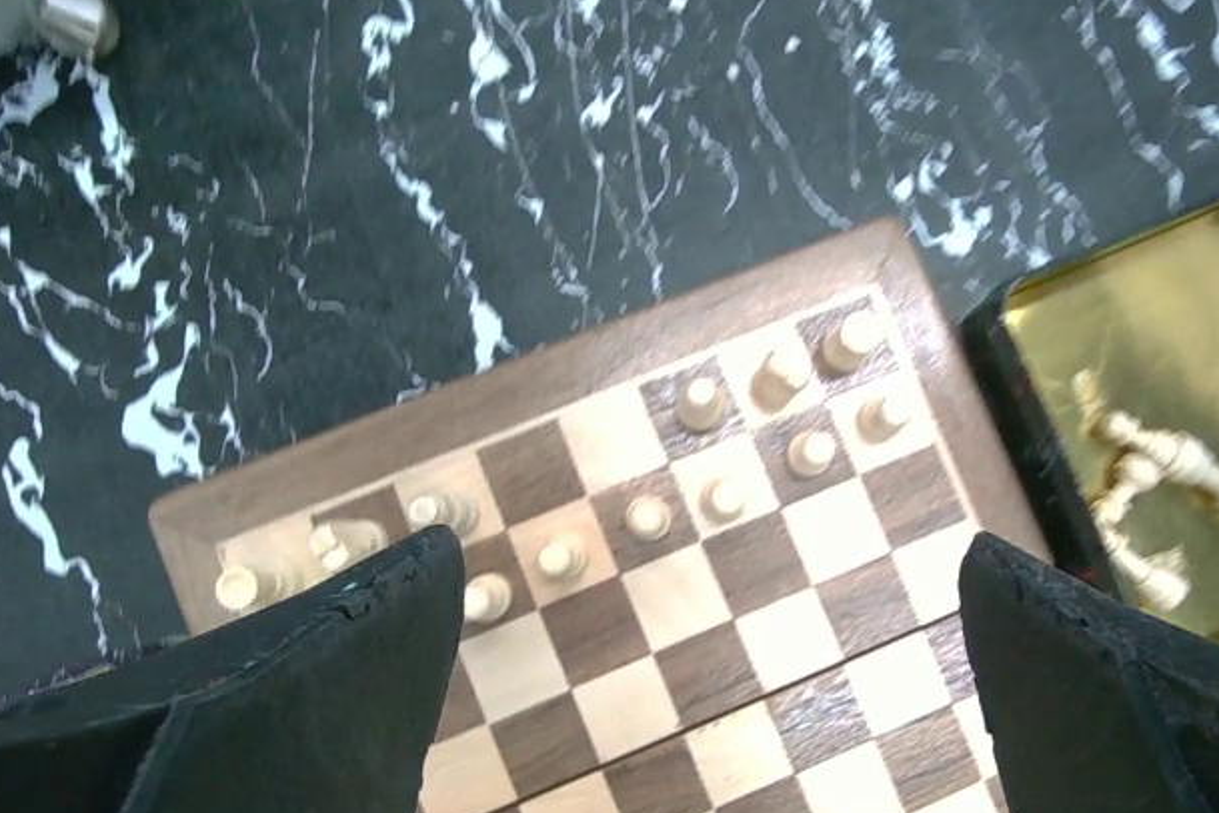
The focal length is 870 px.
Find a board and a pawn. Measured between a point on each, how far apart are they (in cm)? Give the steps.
Board: at (705, 617), depth ≈ 30.4 cm
Pawn: at (487, 593), depth ≈ 28.9 cm
Difference across the image ≈ 7.3 cm
Depth difference = 30.4 − 28.9 = 1.5 cm
Distance = √(difference across the image² + depth difference²) = √(7.3² + 1.5²) = 7.5 cm
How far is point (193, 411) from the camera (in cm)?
32.3
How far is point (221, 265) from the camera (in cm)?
32.7
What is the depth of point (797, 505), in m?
0.309
